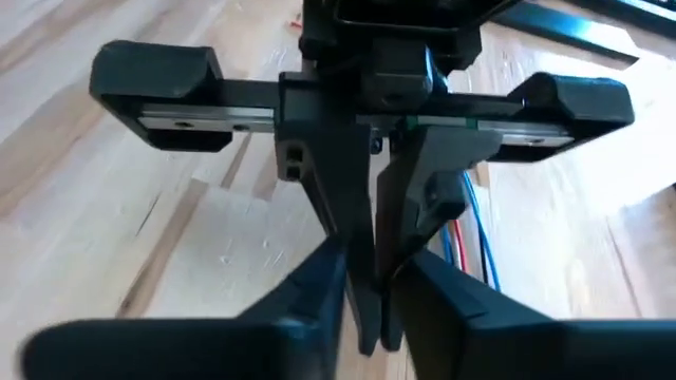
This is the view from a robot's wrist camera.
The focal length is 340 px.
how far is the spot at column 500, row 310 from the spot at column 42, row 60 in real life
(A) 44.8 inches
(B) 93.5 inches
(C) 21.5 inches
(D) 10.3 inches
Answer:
D
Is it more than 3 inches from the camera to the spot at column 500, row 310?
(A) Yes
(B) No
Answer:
B
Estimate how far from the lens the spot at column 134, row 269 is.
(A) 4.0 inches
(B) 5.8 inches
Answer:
B
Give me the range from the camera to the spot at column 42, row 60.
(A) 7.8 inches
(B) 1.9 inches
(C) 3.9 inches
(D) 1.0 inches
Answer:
A
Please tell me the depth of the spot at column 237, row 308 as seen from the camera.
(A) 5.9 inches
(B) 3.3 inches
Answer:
A
